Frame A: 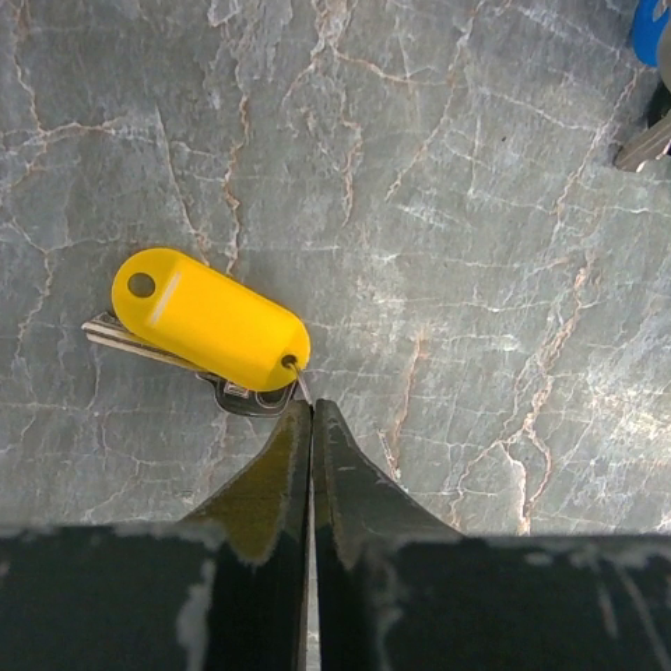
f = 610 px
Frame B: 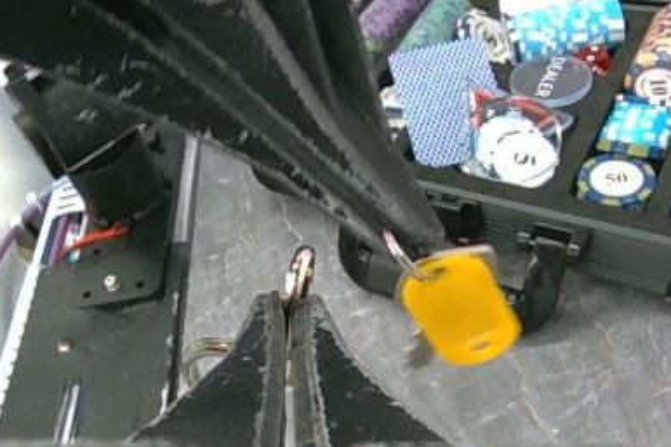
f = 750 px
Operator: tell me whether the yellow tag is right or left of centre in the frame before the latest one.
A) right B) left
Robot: B)
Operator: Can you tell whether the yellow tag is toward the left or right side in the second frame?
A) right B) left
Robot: A)
